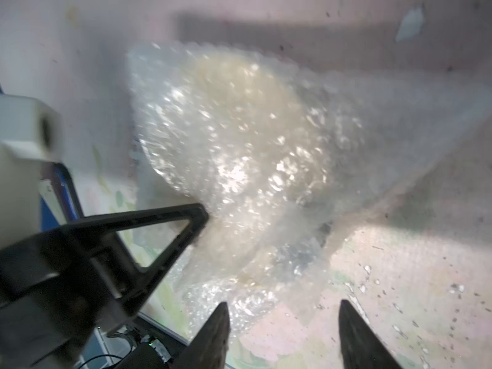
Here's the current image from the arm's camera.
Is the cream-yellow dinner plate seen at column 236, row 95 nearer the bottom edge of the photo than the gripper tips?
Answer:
no
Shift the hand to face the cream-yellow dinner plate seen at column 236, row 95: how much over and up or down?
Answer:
left by 22 mm; up by 79 mm
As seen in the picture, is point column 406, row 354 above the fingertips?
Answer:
no
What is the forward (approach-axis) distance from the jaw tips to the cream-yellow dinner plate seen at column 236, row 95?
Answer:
57 mm
